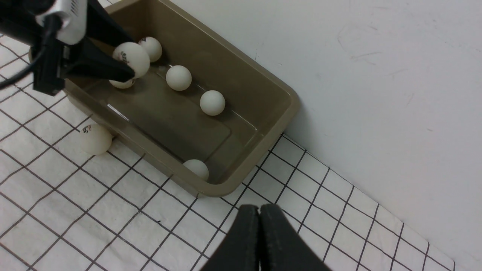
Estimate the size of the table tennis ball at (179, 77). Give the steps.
True size ≈ 3.9 cm
Edge pixels: (179, 65), (179, 90)
Size in the image = 90 - 65 = 25 px
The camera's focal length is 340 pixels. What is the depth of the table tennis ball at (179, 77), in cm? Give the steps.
Distance = focal length × true size / size in the image = 340 × 3.9 / 25 = 53.0 cm
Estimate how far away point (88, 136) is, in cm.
42.9
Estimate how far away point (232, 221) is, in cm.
46.3
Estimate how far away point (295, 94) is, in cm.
50.7
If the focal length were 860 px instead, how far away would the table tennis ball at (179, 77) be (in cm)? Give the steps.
Distance = focal length × true size / size in the image = 860 × 3.9 / 25 = 134.2 cm
